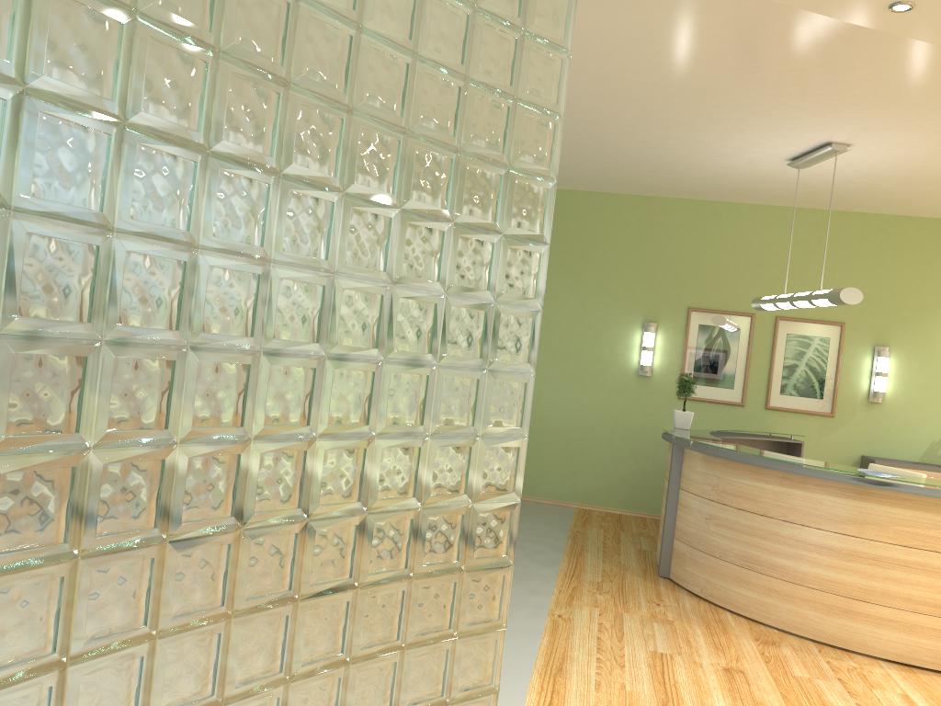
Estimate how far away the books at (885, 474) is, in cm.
527.0
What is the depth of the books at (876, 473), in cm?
524.4
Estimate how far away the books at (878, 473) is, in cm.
525.8
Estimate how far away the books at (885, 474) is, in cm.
513.9
